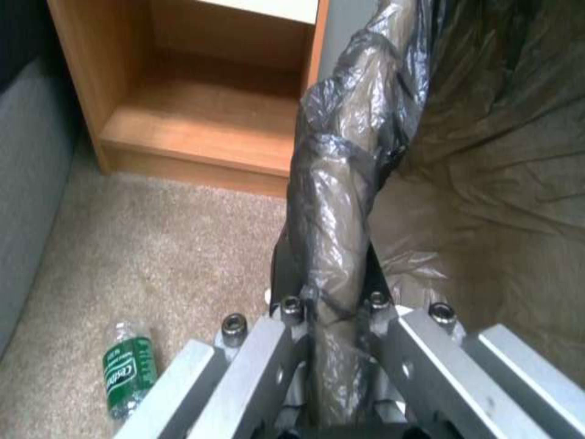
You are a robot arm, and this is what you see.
Prompt: What is the distance between the camera and the point at (152, 117)? Answer in a sentence.
Response: The range from the camera to the point at (152, 117) is 0.63 meters.

Prompt: Which is the more distant of the small green bottle at (128, 368) and the point at (255, 234)? Answer in a sentence.
Response: Of the small green bottle at (128, 368) and the point at (255, 234), the one sitting further away is the point at (255, 234).

Prompt: Please report the distance between the lens and the point at (49, 197). Answer in a sentence.
Response: The z-distance from the camera to the point at (49, 197) is 0.54 meters.

Prompt: What is the distance between the camera and the point at (410, 95)? Answer in a sentence.
Response: In camera coordinates, the point at (410, 95) has a depth of 0.13 meters.

Prompt: Next, the distance between the point at (49, 197) and the small green bottle at (128, 368). Answer in a sentence.
Response: Taking depth into account, the point at (49, 197) and the small green bottle at (128, 368) are 0.32 meters apart.

